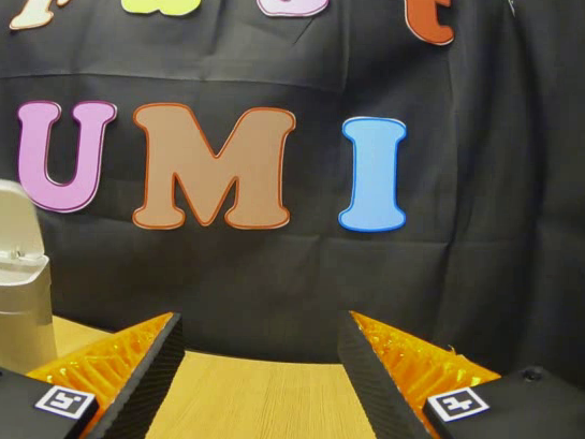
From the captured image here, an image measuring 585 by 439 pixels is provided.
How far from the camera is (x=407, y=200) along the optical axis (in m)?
0.736

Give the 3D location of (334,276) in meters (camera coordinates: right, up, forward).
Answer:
(0.089, -0.135, 0.733)

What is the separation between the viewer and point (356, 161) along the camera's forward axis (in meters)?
0.728

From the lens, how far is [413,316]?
0.744 meters

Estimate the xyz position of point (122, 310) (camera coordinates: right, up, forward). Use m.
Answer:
(-0.382, -0.247, 0.722)

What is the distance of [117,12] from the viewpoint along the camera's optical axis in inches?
27.48

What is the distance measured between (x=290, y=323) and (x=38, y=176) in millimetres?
700

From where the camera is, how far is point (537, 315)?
2.350 feet

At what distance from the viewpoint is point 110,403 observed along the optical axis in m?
0.077

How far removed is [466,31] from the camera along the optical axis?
0.745 meters

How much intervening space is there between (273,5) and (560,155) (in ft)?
2.776

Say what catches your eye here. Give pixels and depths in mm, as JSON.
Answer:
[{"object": "wooden table", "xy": [268, 434], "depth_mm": 438}]

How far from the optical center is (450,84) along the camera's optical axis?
74.8 cm

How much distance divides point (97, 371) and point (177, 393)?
0.531 meters

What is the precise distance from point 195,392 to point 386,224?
530 mm
